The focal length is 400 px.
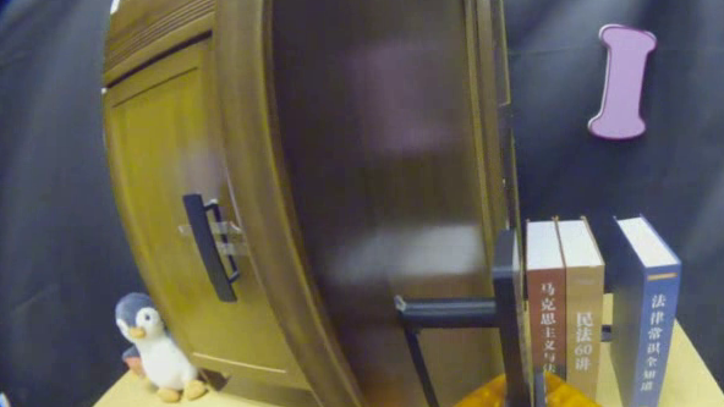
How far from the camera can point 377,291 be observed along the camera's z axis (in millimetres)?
141

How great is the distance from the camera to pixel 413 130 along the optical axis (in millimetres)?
183

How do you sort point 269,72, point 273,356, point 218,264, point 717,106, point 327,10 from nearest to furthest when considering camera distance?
point 269,72, point 327,10, point 218,264, point 273,356, point 717,106

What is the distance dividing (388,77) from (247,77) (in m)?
0.082

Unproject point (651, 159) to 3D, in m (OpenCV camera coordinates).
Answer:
(0.652, -0.131, 0.711)

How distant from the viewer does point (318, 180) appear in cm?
11.5

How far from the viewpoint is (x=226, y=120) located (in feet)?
0.312

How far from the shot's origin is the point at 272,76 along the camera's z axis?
3.67 inches

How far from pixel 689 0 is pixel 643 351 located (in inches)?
36.23

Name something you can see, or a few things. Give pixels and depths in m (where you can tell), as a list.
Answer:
- thin handle [506, 314]: 0.100 m
- toy penguin [155, 348]

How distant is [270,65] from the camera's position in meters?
0.092

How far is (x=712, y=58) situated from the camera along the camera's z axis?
57.6 cm

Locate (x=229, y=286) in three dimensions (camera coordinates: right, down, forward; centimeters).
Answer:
(-16.5, 10.3, 43.8)

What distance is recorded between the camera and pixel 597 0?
0.664 meters

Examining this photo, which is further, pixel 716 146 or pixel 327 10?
pixel 716 146

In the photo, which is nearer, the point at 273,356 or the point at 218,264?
the point at 218,264

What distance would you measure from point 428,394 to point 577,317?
0.275m

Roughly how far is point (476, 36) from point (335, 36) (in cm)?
21.7
